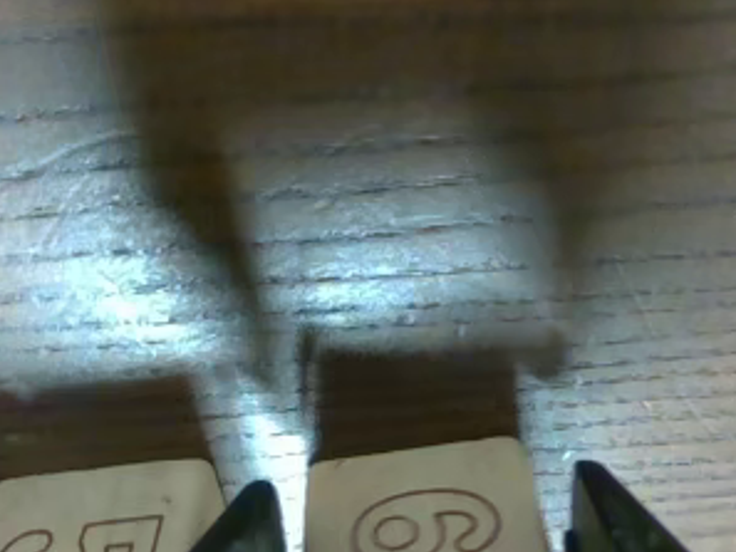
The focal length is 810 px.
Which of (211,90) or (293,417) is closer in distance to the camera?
(211,90)

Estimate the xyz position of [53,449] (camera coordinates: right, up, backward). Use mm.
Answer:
(-41, -23, -109)

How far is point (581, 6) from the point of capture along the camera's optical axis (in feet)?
0.269

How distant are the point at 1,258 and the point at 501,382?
6.3 centimetres

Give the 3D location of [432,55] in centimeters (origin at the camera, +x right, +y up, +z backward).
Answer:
(0.7, 2.3, -8.4)

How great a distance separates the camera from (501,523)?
0.097 meters

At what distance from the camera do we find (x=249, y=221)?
9.3 centimetres

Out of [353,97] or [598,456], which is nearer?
[353,97]

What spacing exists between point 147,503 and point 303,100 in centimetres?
5.6

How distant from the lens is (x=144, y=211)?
0.303 ft

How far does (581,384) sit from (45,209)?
70mm

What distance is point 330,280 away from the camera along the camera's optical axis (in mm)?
97

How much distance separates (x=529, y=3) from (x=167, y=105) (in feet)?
0.130

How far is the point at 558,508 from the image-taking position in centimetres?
11.7

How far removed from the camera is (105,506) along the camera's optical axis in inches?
4.16

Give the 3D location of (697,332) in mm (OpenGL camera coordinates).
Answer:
(43, -7, -103)

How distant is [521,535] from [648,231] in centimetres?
3.9

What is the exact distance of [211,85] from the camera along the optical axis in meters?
0.085

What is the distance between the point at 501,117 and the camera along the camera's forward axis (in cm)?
8.8

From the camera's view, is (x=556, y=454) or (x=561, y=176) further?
(x=556, y=454)

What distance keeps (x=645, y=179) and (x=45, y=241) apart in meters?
0.070
